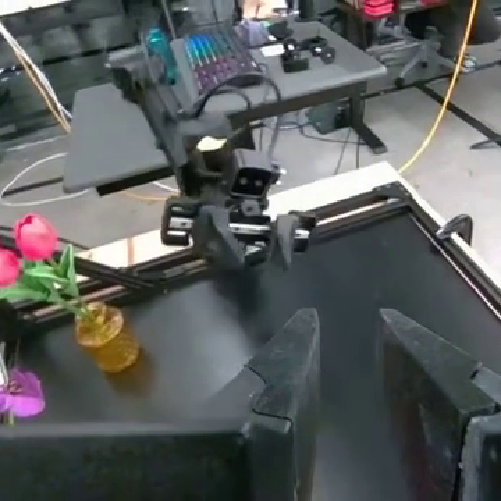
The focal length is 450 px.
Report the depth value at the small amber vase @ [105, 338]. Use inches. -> Approximately 25.2 inches.
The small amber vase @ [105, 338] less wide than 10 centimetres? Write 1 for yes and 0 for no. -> 1
